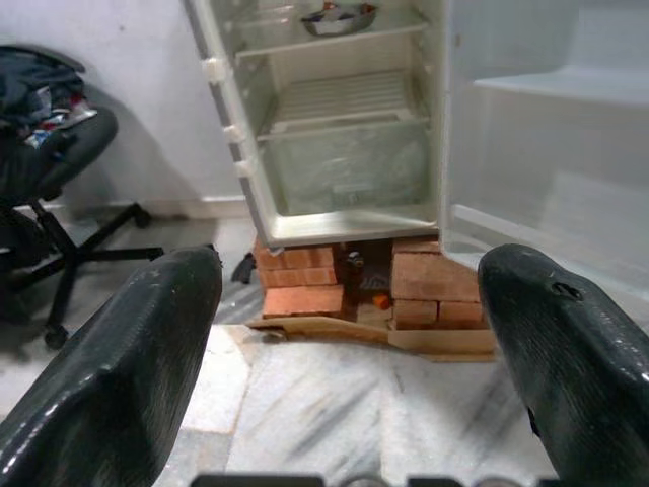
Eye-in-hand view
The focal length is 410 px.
### Does the surface at (308, 447) fall at a range of less than 1 m from the camera?
A) No
B) Yes
B

### Q: distance between the surface at (383, 99) and the surface at (226, 330)?
A) 0.697 m
B) 0.347 m
A

### is the camera less than 2 m away from the surface at (334, 316)
A) No
B) Yes
B

### Depth of the surface at (226, 330) from the viewer?
A) 2.353 m
B) 0.512 m
C) 1.098 m
D) 5.045 m
C

